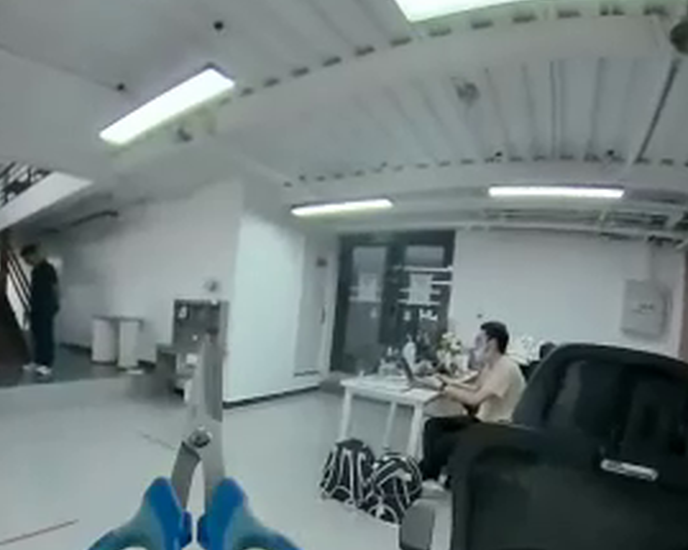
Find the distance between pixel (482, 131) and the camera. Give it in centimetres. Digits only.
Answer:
350.0
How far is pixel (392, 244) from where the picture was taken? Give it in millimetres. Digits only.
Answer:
5577
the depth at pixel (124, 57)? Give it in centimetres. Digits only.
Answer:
218.6
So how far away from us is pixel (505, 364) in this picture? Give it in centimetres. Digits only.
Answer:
259.4
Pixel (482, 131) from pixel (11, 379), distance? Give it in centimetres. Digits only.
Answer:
492.1
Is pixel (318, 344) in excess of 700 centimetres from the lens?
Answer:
no
